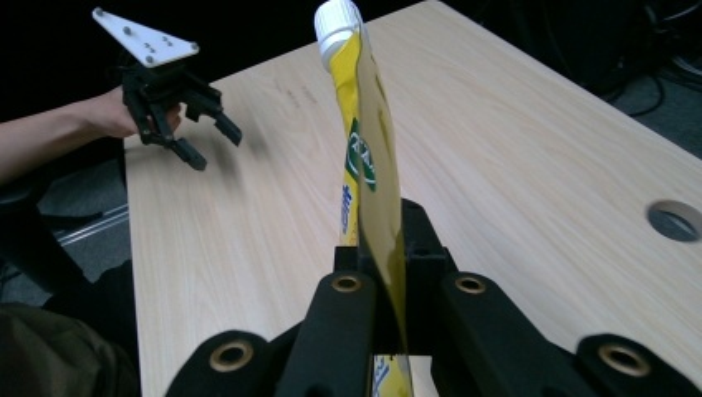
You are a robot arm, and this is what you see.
Q: Which has more distance from the camera: the spot at (x=144, y=318) or the spot at (x=222, y=124)?
A: the spot at (x=222, y=124)
Q: Which has more distance from the camera: the spot at (x=557, y=298) or the spot at (x=628, y=143)?
A: the spot at (x=628, y=143)
Q: How far back from the lens is the spot at (x=312, y=239)?
A: 39.5 centimeters
Q: please estimate depth for the spot at (x=656, y=191)
A: 36.5 centimeters
Q: the depth at the spot at (x=413, y=166)?
A: 43.6 centimeters
Q: Compute the norm of the vector from the spot at (x=144, y=318) to the spot at (x=413, y=166).
A: 33.7 centimeters
